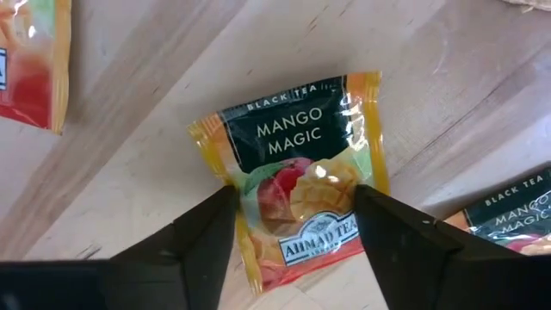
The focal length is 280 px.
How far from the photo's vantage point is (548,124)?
0.341ft

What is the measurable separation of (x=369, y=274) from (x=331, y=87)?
88mm

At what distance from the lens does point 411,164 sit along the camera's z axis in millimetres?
107

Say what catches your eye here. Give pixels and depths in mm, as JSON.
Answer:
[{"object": "wooden counter", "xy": [138, 102], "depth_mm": 93}, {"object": "orange-edged tea sachet", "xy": [294, 172], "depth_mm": 94}]

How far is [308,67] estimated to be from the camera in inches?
3.63

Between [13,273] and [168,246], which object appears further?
[168,246]

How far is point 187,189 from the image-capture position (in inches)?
4.15

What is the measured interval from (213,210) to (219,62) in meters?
0.047

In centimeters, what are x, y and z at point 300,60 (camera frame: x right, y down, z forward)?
(0.9, -3.0, 9.1)

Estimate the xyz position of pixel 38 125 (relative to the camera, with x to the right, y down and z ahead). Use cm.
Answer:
(-7.7, -0.9, 9.1)

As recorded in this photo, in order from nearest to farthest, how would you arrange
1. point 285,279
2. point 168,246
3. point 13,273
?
point 13,273 → point 168,246 → point 285,279

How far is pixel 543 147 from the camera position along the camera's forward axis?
0.352 feet

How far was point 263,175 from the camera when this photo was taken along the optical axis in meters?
0.094

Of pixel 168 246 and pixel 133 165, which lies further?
pixel 133 165

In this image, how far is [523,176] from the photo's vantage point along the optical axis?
11.1 centimetres

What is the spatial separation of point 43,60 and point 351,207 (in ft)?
0.363

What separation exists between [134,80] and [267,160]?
0.050 metres

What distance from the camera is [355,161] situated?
95mm
